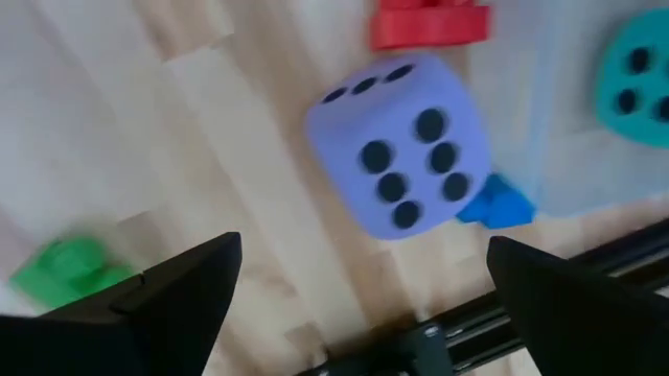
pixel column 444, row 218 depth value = 0.182 meters
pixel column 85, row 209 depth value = 0.227 meters
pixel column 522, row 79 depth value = 0.244 meters
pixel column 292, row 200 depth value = 0.252 meters
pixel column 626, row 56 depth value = 0.220 meters
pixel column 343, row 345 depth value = 0.327 meters
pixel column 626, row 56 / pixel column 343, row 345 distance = 0.318 meters
